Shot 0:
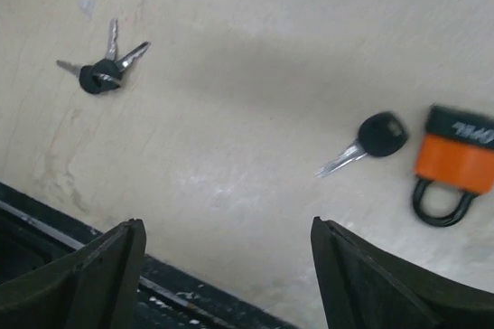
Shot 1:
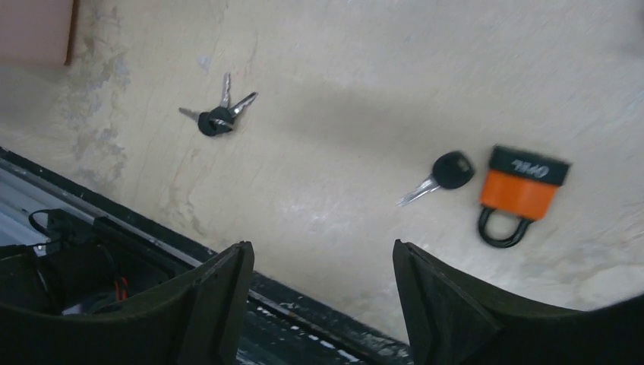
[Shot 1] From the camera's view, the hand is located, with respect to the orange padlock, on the left.
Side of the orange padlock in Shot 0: right.
